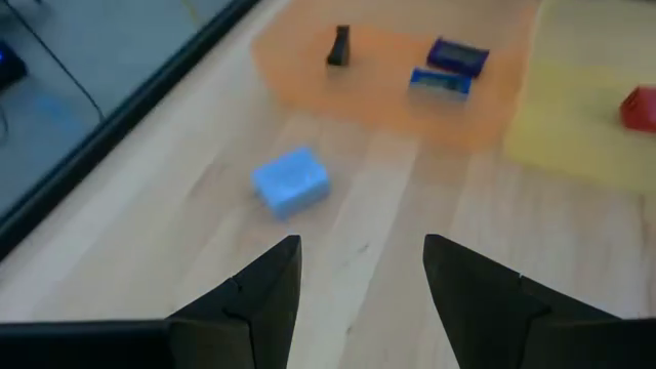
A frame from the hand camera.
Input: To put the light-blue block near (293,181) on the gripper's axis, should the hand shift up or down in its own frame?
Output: Go down.
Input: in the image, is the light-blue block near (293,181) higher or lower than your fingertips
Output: In the image, the light-blue block near (293,181) appears higher than the fingertips.
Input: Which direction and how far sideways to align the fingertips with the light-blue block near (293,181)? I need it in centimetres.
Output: 4.2 centimetres left.
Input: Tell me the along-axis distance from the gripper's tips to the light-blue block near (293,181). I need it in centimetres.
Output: It's 17.0 centimetres.
